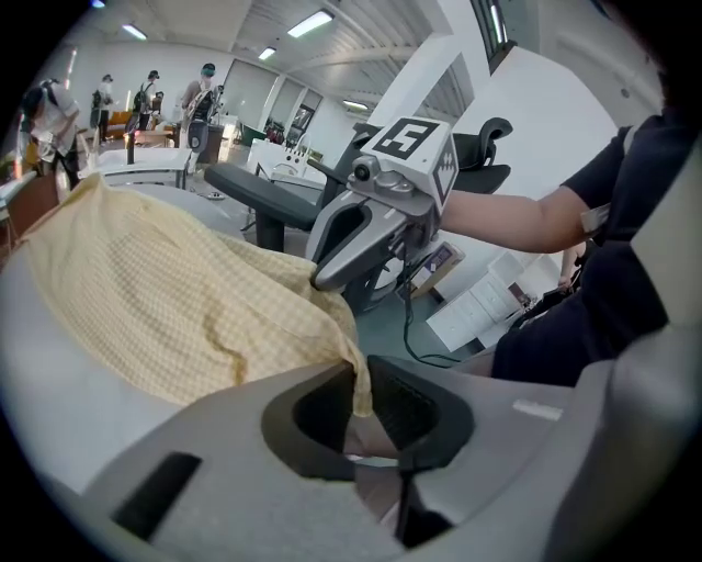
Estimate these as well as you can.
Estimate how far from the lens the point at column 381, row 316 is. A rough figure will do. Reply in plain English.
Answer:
Looking through the camera, the point at column 381, row 316 is about 131 centimetres away.
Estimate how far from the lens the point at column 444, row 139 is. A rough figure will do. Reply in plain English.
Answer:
Looking through the camera, the point at column 444, row 139 is about 11 centimetres away.
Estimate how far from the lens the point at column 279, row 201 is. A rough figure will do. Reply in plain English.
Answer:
Looking through the camera, the point at column 279, row 201 is about 24 centimetres away.
